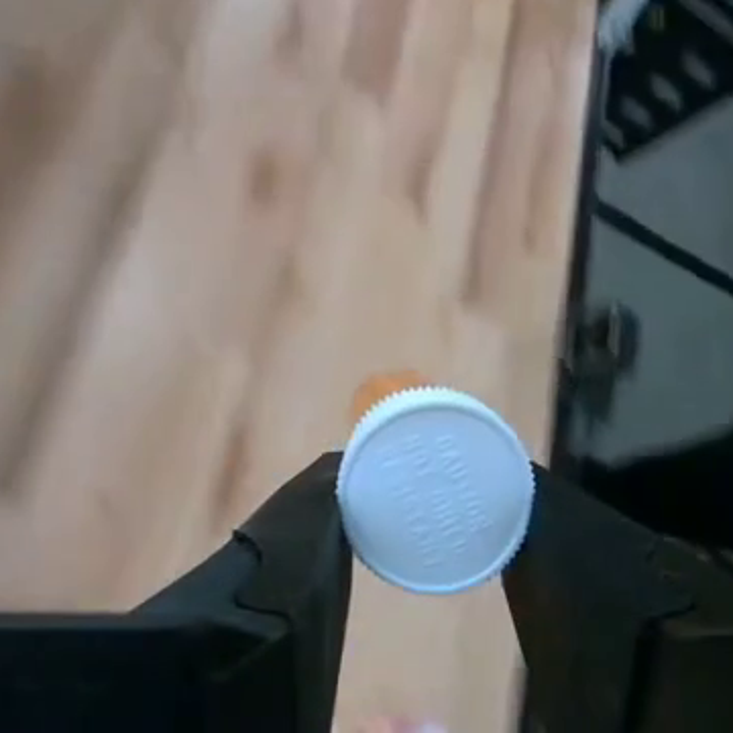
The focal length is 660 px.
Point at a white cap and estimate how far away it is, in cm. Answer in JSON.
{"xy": [432, 495], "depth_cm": 8.3}
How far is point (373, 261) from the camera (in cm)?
44.0
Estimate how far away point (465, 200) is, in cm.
49.3
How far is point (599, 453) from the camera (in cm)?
50.6
